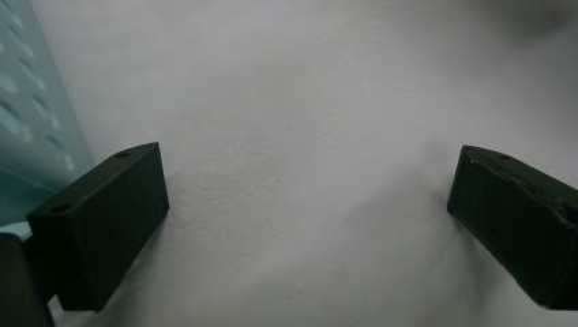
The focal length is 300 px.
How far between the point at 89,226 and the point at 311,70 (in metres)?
0.09

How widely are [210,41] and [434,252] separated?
116 mm

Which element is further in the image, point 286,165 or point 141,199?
point 286,165

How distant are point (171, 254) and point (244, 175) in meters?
0.03

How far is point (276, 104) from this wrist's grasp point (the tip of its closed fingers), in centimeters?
2.9

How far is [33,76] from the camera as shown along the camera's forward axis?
0.09 meters

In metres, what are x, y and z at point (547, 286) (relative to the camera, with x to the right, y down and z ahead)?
(0.051, 0.024, 0.058)

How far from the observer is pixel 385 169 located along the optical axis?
10.3 centimetres

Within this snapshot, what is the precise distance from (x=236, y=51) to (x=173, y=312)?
98 millimetres

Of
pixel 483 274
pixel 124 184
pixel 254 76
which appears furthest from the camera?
pixel 254 76

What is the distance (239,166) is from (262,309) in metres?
0.04

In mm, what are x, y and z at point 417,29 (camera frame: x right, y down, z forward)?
(57, -60, 131)

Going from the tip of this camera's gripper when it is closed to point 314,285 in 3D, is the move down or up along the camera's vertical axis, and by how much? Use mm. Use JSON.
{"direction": "down", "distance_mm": 34}

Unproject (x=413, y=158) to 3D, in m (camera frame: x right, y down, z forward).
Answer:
(0.044, -0.002, 0.105)

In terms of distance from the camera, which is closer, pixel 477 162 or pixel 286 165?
pixel 477 162

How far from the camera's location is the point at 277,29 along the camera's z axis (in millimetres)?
128

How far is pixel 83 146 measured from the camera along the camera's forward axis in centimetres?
9.8

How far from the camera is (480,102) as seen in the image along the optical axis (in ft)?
0.38

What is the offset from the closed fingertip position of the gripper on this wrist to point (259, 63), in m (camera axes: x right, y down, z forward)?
(-0.022, -0.043, 0.008)

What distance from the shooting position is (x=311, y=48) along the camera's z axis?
0.407 feet

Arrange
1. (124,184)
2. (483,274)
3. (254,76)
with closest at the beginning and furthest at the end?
(124,184) → (483,274) → (254,76)

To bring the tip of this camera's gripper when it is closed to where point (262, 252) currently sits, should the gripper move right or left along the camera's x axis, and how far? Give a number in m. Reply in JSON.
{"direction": "left", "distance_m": 0.018}

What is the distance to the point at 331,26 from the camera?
0.13 meters

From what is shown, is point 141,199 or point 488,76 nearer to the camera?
point 141,199

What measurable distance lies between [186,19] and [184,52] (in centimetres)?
1.9

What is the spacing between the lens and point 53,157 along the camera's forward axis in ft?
0.24

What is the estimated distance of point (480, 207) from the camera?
75mm
